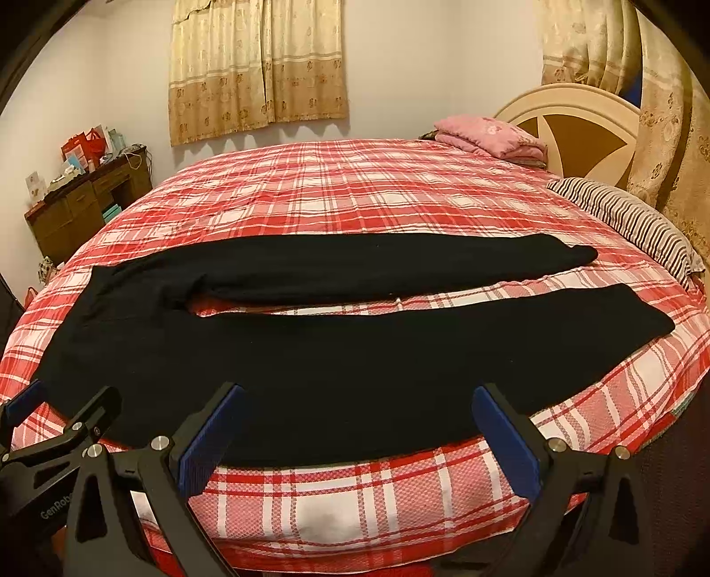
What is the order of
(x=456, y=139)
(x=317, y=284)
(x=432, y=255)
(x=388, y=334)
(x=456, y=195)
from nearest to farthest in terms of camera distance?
(x=388, y=334) < (x=317, y=284) < (x=432, y=255) < (x=456, y=195) < (x=456, y=139)

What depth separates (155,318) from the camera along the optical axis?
249 mm

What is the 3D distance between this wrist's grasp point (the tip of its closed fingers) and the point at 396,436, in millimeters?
78

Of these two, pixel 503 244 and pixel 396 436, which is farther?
pixel 503 244

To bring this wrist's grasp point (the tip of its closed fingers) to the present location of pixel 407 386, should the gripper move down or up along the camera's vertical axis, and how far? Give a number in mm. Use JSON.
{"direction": "down", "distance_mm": 25}

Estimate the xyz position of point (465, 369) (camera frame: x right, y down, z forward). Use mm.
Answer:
(89, 51, 209)

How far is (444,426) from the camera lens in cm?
17.9

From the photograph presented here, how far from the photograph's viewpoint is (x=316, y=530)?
0.137m

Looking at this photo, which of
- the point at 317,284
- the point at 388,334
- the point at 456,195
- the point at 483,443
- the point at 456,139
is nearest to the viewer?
the point at 483,443

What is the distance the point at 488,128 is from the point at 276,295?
1.312m

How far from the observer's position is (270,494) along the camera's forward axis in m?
0.155

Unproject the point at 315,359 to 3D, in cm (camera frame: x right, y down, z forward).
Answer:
(-3.5, 4.4, 22.3)

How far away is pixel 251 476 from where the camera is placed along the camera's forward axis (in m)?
0.163

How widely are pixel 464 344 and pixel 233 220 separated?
17.50 inches

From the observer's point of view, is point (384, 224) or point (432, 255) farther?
point (384, 224)

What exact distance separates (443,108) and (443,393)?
2449 millimetres

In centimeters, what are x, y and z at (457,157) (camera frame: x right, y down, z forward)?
(40.8, -60.9, 94.6)

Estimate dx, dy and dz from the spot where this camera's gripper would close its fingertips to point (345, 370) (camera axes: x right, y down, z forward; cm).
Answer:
(-1.1, 1.4, 8.5)

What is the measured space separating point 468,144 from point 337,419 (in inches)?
54.43

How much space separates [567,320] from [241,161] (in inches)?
45.49

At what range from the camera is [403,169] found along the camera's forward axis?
2.357 feet

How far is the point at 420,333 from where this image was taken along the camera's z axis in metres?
0.238

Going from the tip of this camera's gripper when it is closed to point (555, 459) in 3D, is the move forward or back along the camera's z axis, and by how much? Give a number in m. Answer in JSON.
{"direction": "back", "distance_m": 0.075}

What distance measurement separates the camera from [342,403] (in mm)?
194

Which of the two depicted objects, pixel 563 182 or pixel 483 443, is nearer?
pixel 483 443

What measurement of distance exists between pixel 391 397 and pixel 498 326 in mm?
128

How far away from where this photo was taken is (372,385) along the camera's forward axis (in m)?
0.204
